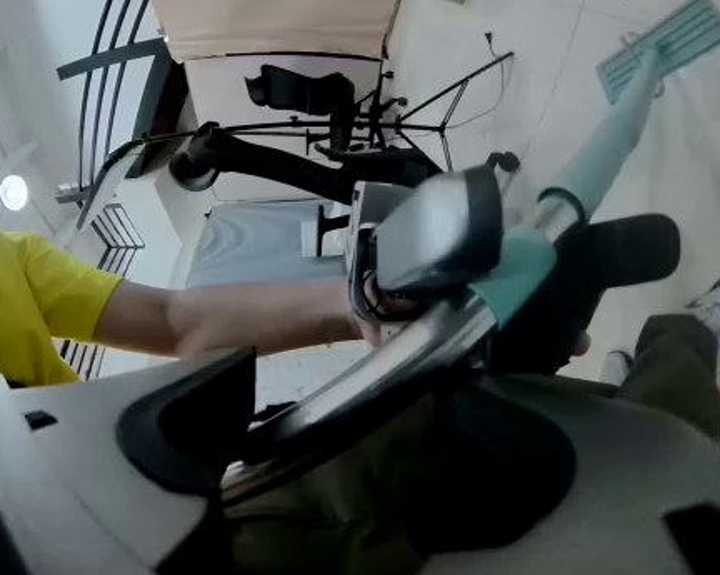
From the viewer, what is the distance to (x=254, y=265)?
7.171 ft

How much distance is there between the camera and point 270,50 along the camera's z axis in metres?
1.328

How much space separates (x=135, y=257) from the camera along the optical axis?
9.277 ft

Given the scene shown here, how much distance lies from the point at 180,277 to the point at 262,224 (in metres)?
1.407

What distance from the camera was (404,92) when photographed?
4.444 ft

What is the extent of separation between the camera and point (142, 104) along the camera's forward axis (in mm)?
1518

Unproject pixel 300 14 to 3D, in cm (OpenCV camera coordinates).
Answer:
(-38.3, -185.9, 107.6)

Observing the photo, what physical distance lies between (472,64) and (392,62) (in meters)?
1.034

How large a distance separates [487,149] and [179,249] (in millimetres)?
3784

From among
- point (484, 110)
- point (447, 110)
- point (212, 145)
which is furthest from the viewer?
point (447, 110)

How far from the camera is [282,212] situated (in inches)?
103.13

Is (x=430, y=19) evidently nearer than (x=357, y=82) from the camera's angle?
Yes

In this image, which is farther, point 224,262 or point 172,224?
point 172,224

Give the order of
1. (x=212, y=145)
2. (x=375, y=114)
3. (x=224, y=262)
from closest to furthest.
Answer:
(x=212, y=145)
(x=375, y=114)
(x=224, y=262)

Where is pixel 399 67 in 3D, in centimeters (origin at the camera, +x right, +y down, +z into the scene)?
(30.6, -150.3, 133.1)

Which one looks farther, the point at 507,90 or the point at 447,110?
the point at 447,110

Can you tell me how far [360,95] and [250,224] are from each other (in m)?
1.710

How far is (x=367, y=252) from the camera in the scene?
0.155 m

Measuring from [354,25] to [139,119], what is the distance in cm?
231.7

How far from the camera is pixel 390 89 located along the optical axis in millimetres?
1532

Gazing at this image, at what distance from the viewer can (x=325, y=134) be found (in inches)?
72.17

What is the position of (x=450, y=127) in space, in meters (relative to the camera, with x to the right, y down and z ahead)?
(0.449, -0.739, 1.010)

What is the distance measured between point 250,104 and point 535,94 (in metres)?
2.206
